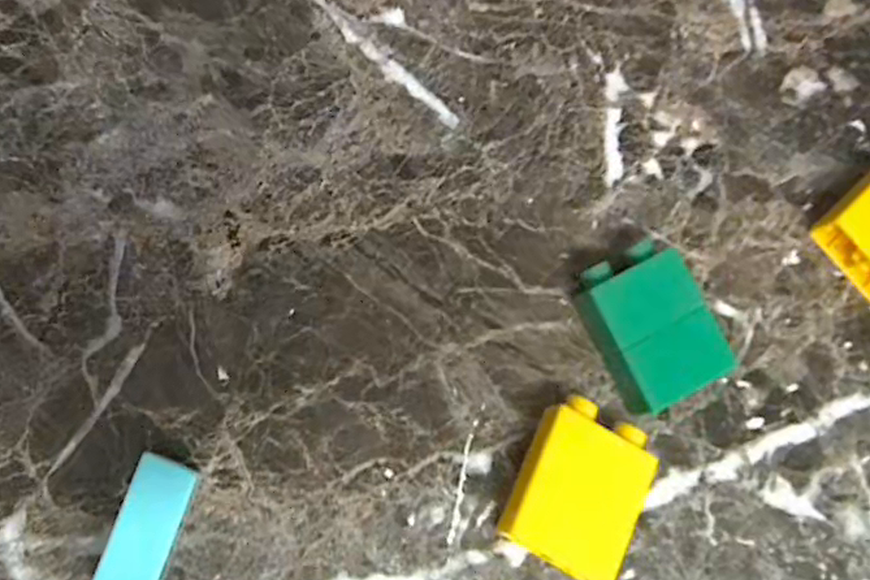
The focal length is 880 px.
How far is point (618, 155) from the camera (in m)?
0.294
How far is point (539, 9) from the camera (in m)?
0.306
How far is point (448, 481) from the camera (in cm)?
26.3
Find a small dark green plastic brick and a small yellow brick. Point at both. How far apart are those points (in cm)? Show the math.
Small dark green plastic brick: pixel (646, 316), depth ≈ 26.4 cm
Small yellow brick: pixel (587, 474), depth ≈ 25.1 cm
Gap in the image plane ≈ 4.6 cm
Depth gap = 26.4 − 25.1 = 1.3 cm
Straight-line distance = √(gap in the image plane² + depth gap²) = √(4.6² + 1.3²) = 4.8 cm
